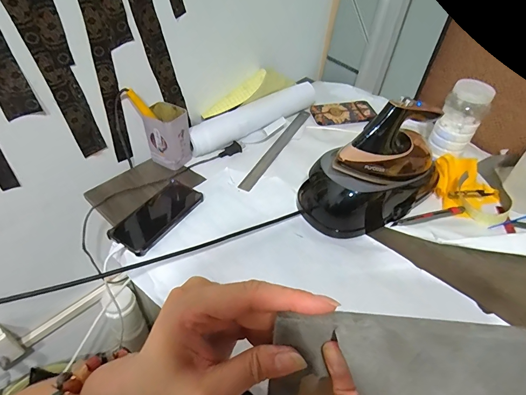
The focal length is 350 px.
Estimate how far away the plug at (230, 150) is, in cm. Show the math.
Edge pixels: (217, 155), (241, 146)
True span parallel to the image plane ≈ 5.6 cm
Span in the image = sqrt((241 - 217)^2 + (155 - 146)^2) = 26 px
Distance from the camera = focal length * true span / span in the image = 350 * 5.6 / 26 = 75.4 cm
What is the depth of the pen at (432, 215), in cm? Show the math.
Edge pixels: (391, 224), (464, 208)
True span parallel to the image plane ≈ 14.0 cm
Span in the image = sqrt((464 - 391)^2 + (224 - 208)^2) = 75 px
Distance from the camera = focal length * true span / span in the image = 350 * 14.0 / 75 = 65.3 cm
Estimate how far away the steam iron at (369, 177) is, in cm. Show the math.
Edge pixels: (308, 222), (443, 112)
True span parallel to the image plane ≈ 30.8 cm
Span in the image = sqrt((443 - 308)^2 + (222 - 112)^2) = 174 px
Distance from the camera = focal length * true span / span in the image = 350 * 30.8 / 174 = 62.0 cm
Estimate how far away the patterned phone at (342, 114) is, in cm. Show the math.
Edge pixels: (312, 116), (374, 110)
True span parallel to the image plane ≈ 16.1 cm
Span in the image = sqrt((374 - 312)^2 + (116 - 110)^2) = 62 px
Distance from the camera = focal length * true span / span in the image = 350 * 16.1 / 62 = 90.9 cm
